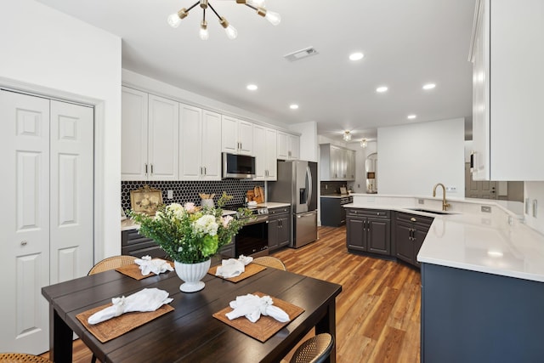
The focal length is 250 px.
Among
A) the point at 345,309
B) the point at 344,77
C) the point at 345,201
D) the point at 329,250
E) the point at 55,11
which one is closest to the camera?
the point at 55,11

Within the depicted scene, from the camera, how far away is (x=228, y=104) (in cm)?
452

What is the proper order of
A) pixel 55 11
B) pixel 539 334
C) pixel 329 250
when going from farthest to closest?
1. pixel 329 250
2. pixel 55 11
3. pixel 539 334

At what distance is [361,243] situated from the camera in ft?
14.7

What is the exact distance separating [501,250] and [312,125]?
4459 mm

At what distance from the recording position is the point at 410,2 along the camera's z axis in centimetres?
192

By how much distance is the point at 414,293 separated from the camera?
2998 mm

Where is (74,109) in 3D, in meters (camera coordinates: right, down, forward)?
(-1.65, -0.60, 2.13)

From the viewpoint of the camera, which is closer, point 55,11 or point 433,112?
point 55,11

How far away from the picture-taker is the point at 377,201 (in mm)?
4668

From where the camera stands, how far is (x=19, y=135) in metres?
1.86

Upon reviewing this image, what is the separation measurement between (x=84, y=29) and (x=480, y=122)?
3.09 m

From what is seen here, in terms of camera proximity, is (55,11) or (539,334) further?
(55,11)

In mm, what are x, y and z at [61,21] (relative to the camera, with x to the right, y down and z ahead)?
(-1686, -1281, 2043)

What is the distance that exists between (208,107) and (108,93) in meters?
1.58

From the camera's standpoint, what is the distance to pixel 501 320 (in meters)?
1.33

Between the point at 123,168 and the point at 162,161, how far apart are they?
48cm

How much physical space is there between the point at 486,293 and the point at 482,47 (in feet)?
4.48

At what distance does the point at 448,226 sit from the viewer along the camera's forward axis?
2.47 m

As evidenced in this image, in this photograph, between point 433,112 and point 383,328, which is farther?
point 433,112

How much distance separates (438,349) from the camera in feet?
4.93

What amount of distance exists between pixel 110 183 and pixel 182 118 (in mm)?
1451

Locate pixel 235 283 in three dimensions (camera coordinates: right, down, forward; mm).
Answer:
(-207, 583, 1458)
